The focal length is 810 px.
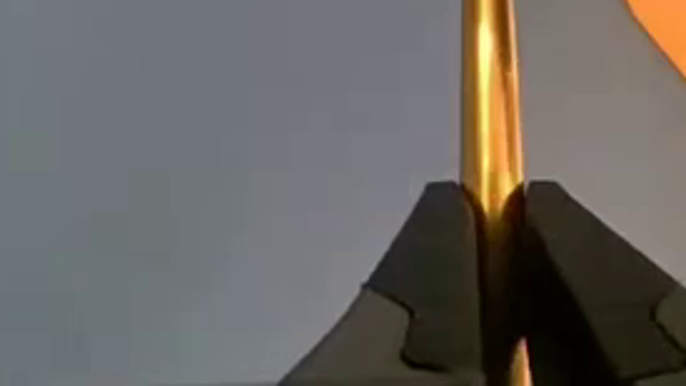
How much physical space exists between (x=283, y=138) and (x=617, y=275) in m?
0.12

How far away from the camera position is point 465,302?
0.07 m

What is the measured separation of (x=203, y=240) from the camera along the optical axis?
0.574ft

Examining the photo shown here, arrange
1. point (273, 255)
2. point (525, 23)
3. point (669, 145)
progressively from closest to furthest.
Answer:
point (273, 255), point (525, 23), point (669, 145)

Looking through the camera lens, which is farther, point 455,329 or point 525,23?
point 525,23

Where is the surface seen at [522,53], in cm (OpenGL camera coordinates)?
(5.1, 4.0, -22.4)

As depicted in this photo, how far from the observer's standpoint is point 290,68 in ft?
0.62

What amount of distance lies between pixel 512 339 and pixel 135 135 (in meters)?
0.10

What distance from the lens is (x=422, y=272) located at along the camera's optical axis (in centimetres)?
8.0

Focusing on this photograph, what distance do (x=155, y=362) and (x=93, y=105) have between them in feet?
0.17

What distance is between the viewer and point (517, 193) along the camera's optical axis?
100 mm

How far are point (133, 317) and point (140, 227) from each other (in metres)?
0.02

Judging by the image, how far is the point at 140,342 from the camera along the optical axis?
16.7 centimetres

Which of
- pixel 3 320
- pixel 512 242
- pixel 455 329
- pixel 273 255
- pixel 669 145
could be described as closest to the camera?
pixel 455 329

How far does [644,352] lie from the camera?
0.209 ft

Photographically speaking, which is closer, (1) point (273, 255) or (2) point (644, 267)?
(2) point (644, 267)

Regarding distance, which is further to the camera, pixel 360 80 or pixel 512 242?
pixel 360 80

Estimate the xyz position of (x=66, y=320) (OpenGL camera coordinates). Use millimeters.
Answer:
(-52, -23, -161)

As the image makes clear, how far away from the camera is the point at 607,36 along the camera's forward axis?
9.49 inches

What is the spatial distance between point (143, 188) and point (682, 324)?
123 millimetres

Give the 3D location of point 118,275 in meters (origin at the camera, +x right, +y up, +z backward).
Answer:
(-0.044, -0.016, -0.166)

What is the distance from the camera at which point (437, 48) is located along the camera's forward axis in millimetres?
209

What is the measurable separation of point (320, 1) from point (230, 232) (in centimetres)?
5.9
